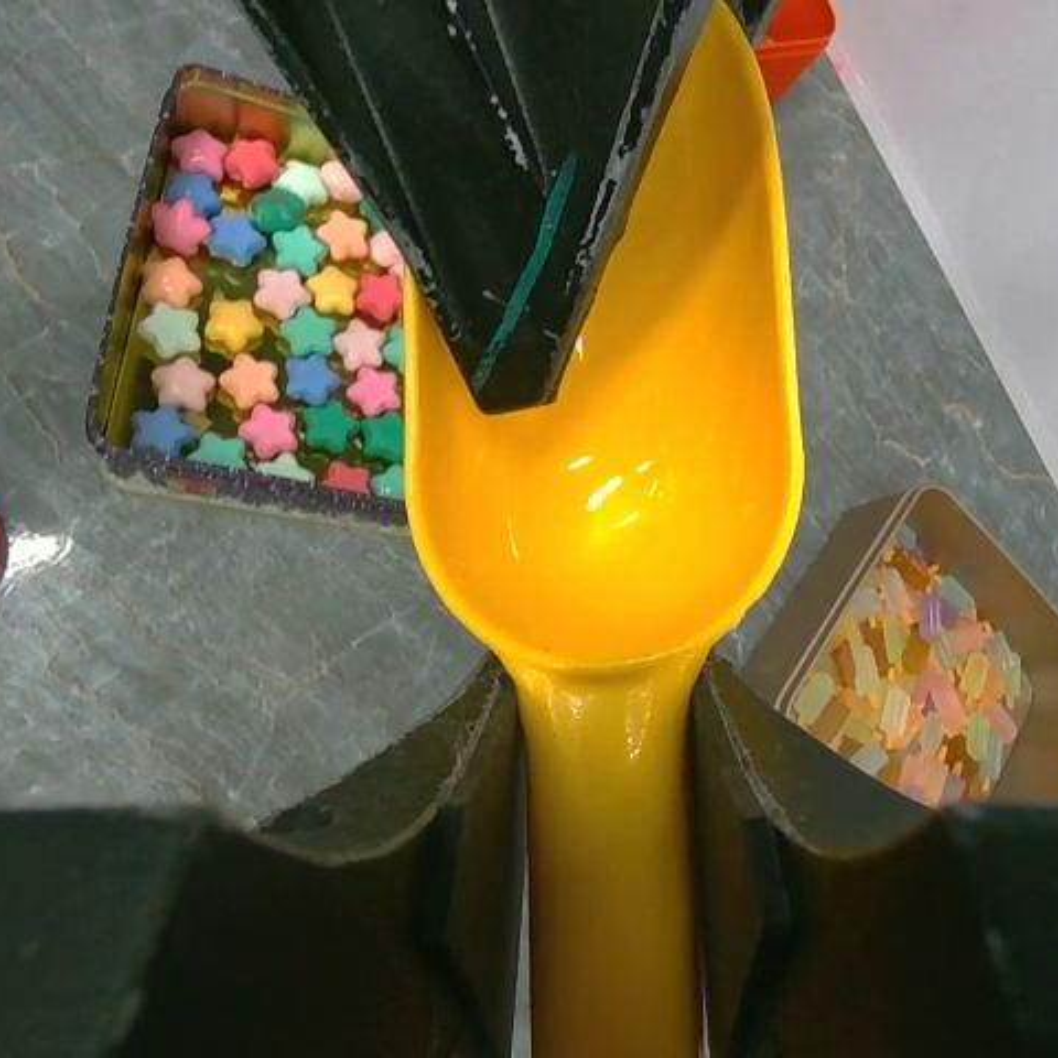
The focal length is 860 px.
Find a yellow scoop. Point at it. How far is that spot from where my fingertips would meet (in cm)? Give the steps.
Where the fingertips would meet: pixel (608, 651), depth: about 14.9 cm
Yellow scoop: pixel (602, 530), depth: about 14.6 cm
Forward = object depth - fingertip depth = 14.6 - 14.9 = -0.3 cm
Right of the fingertips: about -0.1 cm
Down from the fingertips: about -2.1 cm
Total distance = sqrt(forward^2 + right^2 + down^2) = sqrt((-0.3)^2 + (-0.1)^2 + (-2.1)^2) = 2.1 cm
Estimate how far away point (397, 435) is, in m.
0.393
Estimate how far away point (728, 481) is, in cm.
13.5
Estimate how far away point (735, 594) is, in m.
0.120
